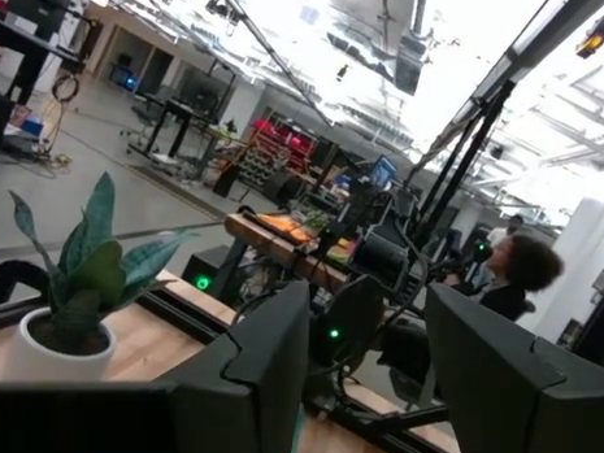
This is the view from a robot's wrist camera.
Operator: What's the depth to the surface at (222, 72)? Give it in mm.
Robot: ~5519 millimeters.
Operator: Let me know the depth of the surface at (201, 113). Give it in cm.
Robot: ~550 centimeters.
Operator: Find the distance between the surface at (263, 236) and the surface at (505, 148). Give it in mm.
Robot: ~3886 millimeters.
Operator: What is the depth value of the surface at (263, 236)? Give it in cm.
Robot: ~183 centimeters.
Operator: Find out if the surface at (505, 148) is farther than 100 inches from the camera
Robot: Yes.
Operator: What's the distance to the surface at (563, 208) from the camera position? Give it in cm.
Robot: ~450 centimeters.
